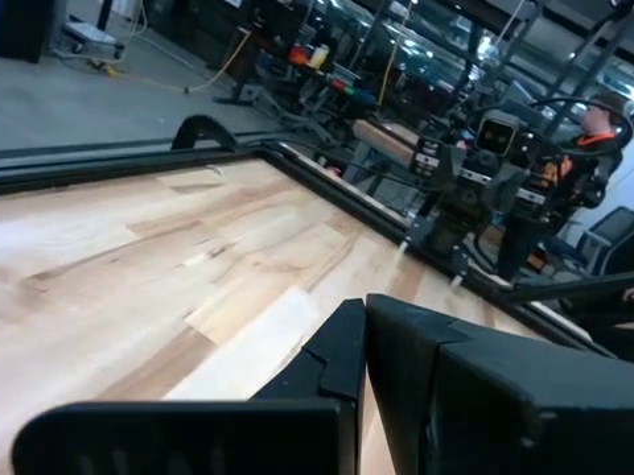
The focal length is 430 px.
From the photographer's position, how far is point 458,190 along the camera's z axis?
0.593 m

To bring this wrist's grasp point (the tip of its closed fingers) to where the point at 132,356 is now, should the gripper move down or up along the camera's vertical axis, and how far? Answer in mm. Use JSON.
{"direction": "down", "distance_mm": 59}

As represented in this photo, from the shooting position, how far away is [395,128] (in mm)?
2321

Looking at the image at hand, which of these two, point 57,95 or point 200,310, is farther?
point 57,95

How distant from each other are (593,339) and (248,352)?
2.328 feet

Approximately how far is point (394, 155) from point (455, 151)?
148.9cm

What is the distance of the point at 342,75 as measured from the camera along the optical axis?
426.8 centimetres

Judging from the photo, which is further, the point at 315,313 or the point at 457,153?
the point at 457,153

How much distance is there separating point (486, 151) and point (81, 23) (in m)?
4.119

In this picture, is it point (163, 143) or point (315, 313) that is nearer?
point (315, 313)

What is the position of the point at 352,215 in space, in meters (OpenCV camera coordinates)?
(0.063, -0.039, 0.778)

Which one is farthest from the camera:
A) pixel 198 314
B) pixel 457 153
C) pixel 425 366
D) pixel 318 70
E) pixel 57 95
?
pixel 318 70

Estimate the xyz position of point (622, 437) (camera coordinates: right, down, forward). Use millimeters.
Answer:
(25, 17, 34)

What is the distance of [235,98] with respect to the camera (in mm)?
4631

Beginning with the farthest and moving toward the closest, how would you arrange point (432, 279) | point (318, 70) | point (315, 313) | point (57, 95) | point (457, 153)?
point (318, 70) → point (57, 95) → point (432, 279) → point (457, 153) → point (315, 313)

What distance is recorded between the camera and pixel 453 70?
4352mm

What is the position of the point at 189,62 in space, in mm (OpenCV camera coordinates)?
(-1436, -1970, 4831)

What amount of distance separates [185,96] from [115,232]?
4086 mm

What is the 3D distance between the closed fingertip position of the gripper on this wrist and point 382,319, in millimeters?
24

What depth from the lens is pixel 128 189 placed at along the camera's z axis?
47.0 centimetres

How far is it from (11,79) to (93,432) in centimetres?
336.6

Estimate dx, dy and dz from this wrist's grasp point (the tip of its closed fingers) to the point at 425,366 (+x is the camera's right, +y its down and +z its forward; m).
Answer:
(0.005, -0.001, -0.045)

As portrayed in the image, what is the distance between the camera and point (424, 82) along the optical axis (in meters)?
4.358

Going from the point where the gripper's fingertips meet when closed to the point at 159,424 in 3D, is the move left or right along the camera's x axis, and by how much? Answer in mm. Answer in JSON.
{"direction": "left", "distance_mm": 25}

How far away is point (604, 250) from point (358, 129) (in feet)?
9.321

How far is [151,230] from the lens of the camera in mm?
422

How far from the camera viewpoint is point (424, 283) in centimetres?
66.6
